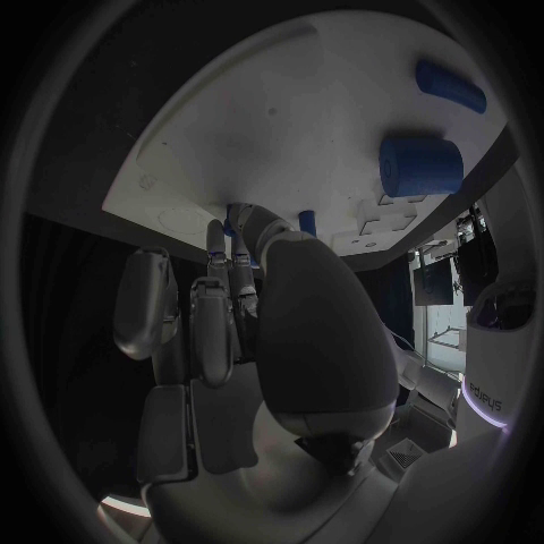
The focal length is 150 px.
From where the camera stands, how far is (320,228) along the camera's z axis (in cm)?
21.0

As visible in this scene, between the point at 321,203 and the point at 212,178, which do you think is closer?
the point at 212,178

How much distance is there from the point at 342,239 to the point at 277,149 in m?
0.207

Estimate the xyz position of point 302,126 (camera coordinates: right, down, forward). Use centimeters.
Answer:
(1.6, -5.7, 6.3)

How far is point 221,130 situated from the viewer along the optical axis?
6.1 cm

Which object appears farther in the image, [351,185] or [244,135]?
[351,185]

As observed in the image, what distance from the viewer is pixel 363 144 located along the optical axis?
0.081m

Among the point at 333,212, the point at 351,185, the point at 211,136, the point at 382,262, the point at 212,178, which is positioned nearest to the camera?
the point at 211,136

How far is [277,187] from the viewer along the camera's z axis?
4.24 inches

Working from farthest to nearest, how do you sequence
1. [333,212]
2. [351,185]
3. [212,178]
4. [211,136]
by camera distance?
1. [333,212]
2. [351,185]
3. [212,178]
4. [211,136]

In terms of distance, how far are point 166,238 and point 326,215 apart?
0.795 feet

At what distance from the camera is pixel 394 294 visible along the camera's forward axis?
3.819 feet

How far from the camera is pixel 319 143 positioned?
72mm

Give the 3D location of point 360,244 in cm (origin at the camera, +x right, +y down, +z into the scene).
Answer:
(17.5, -3.9, 26.1)

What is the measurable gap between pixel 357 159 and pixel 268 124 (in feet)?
0.251

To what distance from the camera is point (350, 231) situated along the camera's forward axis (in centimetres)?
22.0

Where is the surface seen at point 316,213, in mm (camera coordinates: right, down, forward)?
(47, -45, 146)

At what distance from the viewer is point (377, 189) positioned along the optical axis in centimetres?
11.7

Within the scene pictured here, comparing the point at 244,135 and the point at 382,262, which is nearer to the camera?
the point at 244,135

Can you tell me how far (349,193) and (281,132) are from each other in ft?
0.333

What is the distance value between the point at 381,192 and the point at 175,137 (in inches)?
6.30

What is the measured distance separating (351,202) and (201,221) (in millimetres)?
175

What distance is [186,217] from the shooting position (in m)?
0.156
